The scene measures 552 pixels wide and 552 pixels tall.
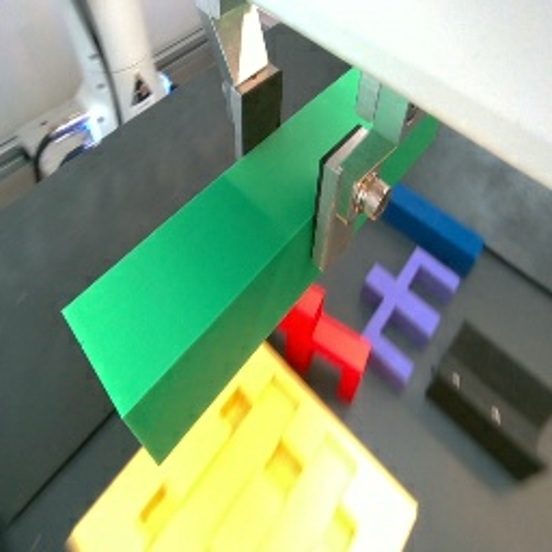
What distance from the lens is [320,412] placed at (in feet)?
1.176

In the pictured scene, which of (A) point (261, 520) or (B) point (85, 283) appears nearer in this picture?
(A) point (261, 520)

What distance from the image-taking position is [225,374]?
0.145 m

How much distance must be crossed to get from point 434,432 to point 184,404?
37.1cm

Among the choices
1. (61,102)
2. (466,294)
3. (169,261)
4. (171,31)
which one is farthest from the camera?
(171,31)

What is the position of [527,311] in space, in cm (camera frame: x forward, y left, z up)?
(48.0, -37.0, -3.6)

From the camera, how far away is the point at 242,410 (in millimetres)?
389

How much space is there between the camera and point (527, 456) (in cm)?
34.9

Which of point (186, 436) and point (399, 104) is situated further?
point (186, 436)

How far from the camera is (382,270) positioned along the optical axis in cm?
47.5

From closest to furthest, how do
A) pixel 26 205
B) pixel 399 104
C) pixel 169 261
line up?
pixel 399 104
pixel 169 261
pixel 26 205

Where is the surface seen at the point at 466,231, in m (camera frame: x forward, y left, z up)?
(0.500, -0.294, 0.052)

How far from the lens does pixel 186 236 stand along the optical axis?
138 mm

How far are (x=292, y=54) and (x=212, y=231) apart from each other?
1.705 feet

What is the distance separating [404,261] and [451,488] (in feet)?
0.804

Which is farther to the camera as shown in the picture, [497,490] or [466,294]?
[466,294]

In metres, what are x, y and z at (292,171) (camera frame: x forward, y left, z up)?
(0.159, -0.011, 0.038)

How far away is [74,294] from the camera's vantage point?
0.383 meters

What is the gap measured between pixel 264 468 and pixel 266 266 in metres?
0.269

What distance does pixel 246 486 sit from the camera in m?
0.334

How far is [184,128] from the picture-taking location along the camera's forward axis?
1.479 feet

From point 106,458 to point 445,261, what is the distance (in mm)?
508

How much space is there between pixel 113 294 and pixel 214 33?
0.282 ft
